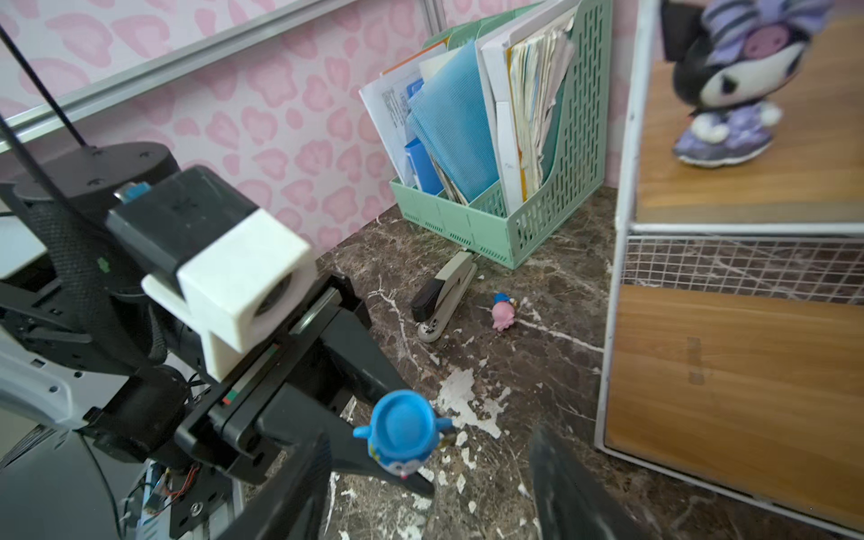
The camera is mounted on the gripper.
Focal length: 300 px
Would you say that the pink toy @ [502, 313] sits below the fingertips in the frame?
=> no
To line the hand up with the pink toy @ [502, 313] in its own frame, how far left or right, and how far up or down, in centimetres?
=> 9.5 to the right and 13.7 down
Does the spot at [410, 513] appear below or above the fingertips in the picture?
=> below
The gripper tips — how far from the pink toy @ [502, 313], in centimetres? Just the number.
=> 31.8
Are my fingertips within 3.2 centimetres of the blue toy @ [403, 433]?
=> yes
